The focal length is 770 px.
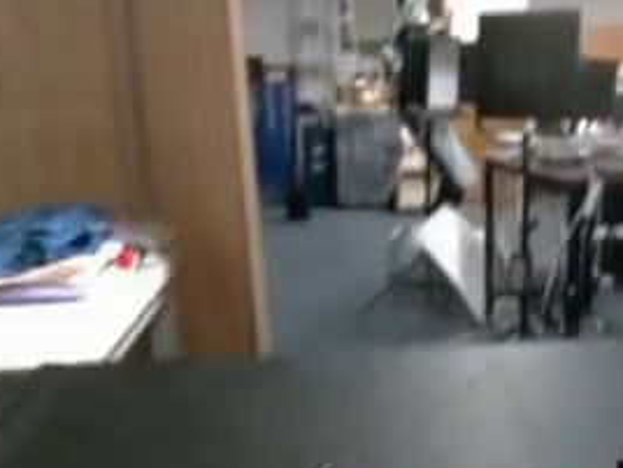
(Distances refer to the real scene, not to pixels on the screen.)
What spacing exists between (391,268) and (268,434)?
147.32 inches

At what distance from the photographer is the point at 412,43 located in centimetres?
316.3

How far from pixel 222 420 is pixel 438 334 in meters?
2.73

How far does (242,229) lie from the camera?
3.735ft

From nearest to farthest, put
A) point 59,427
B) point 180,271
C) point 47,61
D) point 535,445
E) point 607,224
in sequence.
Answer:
1. point 535,445
2. point 59,427
3. point 180,271
4. point 47,61
5. point 607,224

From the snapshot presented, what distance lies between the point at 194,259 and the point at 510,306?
8.403 ft

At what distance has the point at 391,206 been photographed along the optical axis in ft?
21.01

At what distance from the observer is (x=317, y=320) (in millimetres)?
3563

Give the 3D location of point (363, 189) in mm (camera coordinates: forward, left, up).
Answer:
(6445, -455, 359)

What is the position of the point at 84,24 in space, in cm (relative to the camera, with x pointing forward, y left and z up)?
(146.3, 38.6, 36.2)

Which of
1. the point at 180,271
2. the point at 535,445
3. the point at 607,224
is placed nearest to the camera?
the point at 535,445

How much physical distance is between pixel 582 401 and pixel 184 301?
85.3 centimetres

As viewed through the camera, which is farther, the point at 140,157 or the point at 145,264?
the point at 140,157

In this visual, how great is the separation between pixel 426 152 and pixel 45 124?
2.73 meters

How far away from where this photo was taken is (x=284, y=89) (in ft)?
23.45

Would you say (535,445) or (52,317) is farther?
(52,317)

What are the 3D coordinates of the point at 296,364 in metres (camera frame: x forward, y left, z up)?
(0.684, 0.012, -0.116)

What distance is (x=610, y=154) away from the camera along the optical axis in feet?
8.82

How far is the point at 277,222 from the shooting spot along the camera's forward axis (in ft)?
19.58

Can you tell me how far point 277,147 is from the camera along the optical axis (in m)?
7.25

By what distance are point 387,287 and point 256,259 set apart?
2.85 m

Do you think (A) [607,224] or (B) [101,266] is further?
(A) [607,224]

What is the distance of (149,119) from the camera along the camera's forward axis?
4.834 ft
